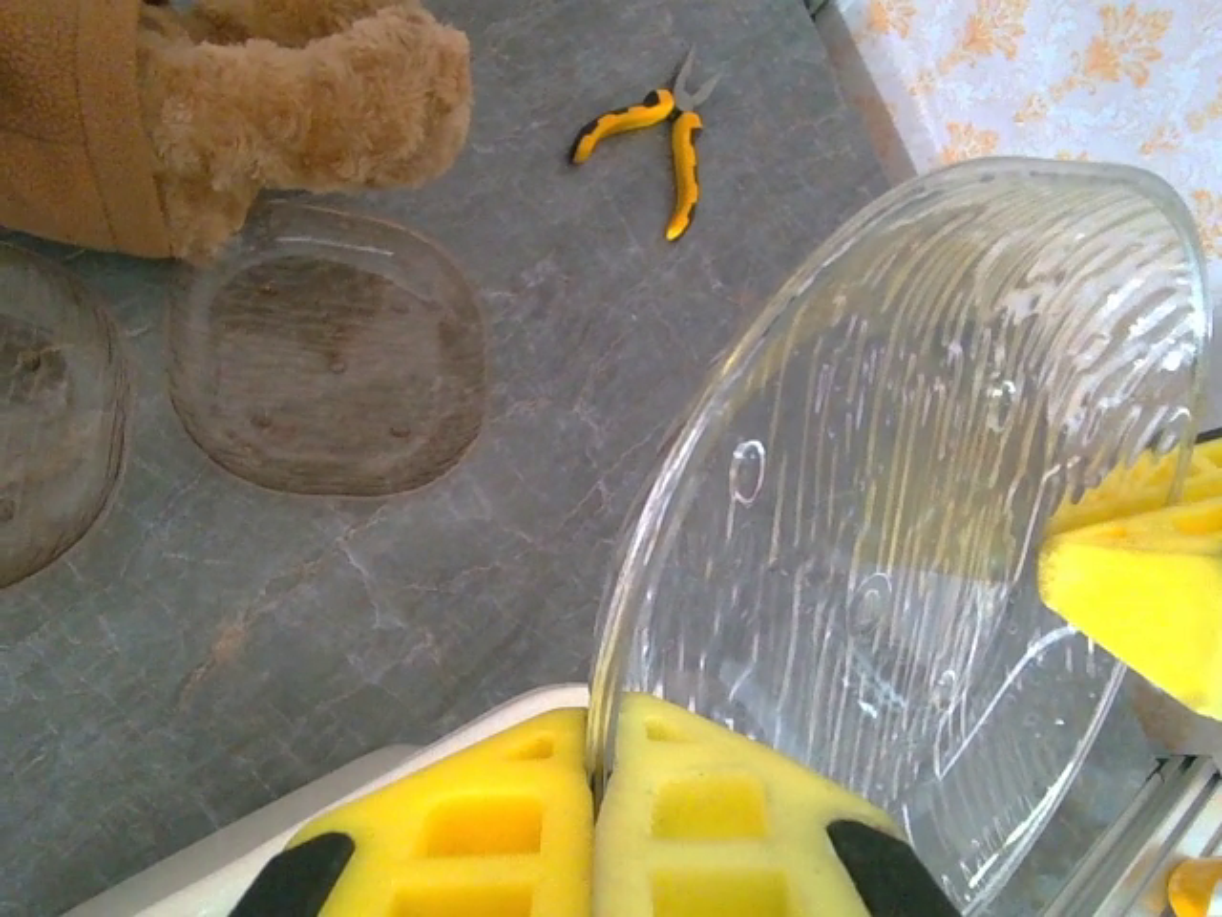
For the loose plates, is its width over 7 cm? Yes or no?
Yes
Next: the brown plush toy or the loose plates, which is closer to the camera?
The brown plush toy
